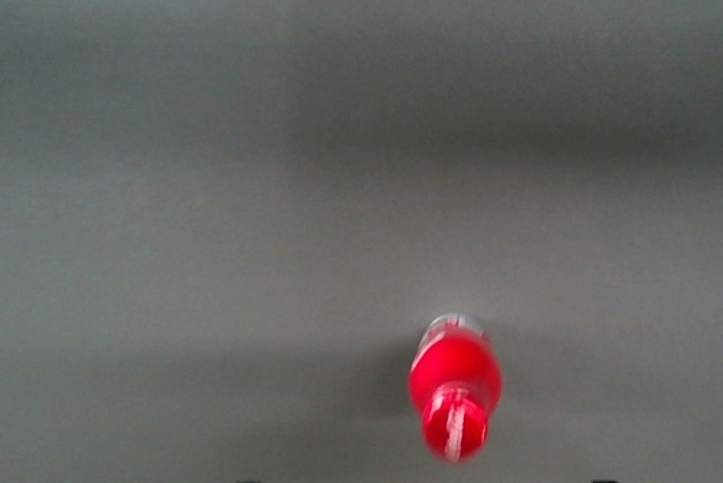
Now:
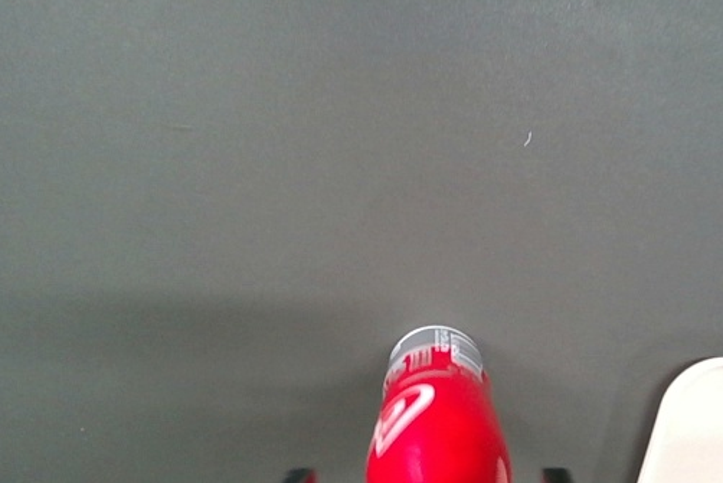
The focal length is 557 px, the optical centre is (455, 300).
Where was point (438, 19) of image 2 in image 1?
[379, 451]
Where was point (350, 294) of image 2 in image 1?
out of view
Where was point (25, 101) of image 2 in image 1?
out of view
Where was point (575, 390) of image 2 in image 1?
out of view
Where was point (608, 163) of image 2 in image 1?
out of view
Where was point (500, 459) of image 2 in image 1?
moved
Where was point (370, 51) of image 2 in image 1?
[339, 473]
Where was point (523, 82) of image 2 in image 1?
[436, 480]
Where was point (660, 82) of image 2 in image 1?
[524, 469]
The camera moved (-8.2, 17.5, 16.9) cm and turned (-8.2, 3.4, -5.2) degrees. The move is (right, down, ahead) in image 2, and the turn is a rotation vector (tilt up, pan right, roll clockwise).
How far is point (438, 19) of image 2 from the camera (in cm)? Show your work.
Match in image 1: (379, 451)
Lens distortion: small
With the camera's turn undone = (379, 451) rotated by (8.2, -3.4, 5.2) degrees = (338, 360)
Parallax in y = 360 - 19 = 341 px
Pixels from centre = 360 - 300 = 60 px
Depth = (focal length * move down - pixels from centre * move ahead) / parallax = (557 * 17.5 - 60 * 16.9) / 341 = (9747.5 - 1014) / 341 = 8733.5 / 341 = 25.6 cm
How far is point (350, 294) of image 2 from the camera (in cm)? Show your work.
Match in image 1: out of view, so can't triangulate
Depth: about 28.4 cm
